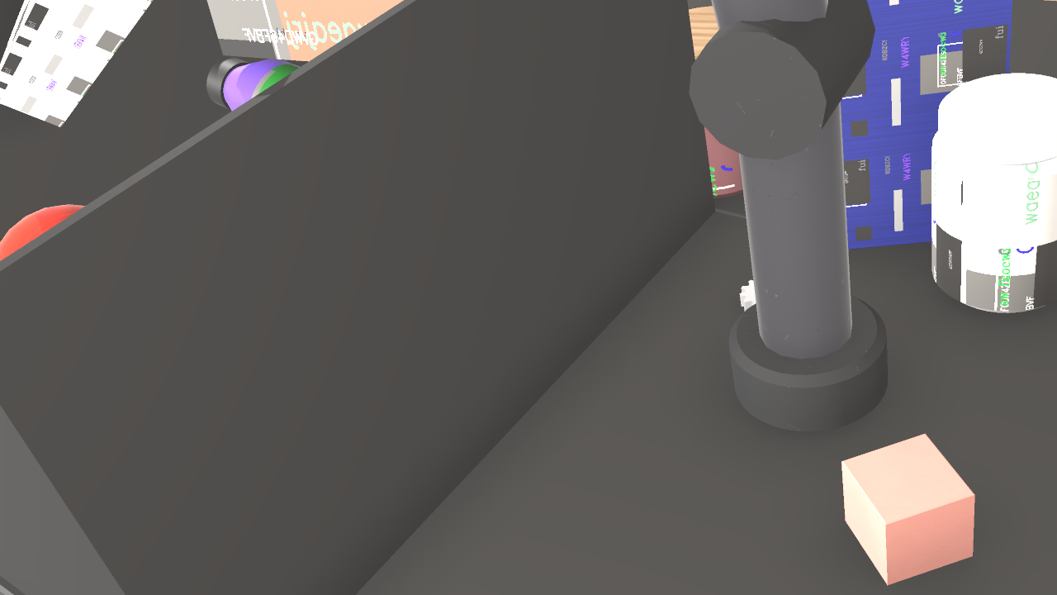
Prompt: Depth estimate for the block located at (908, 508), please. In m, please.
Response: About 0.423 metres.

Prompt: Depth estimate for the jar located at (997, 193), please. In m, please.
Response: About 0.506 metres.

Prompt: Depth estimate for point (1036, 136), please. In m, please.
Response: About 0.489 metres.

